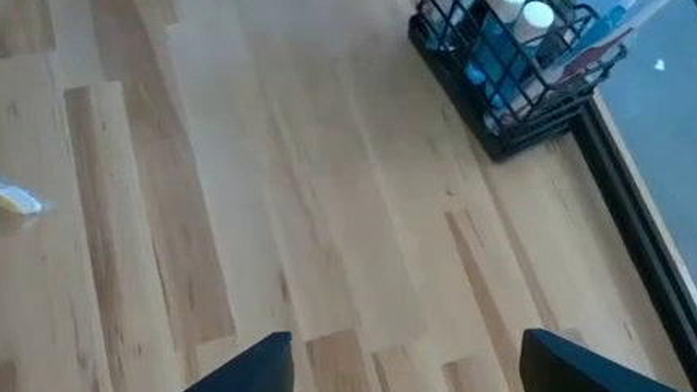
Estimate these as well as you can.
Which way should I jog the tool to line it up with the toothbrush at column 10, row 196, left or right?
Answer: left
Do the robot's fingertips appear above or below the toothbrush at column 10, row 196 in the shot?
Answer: below
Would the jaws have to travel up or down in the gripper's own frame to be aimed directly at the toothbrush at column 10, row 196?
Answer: down
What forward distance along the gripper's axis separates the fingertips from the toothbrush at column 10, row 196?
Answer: 10.7 in
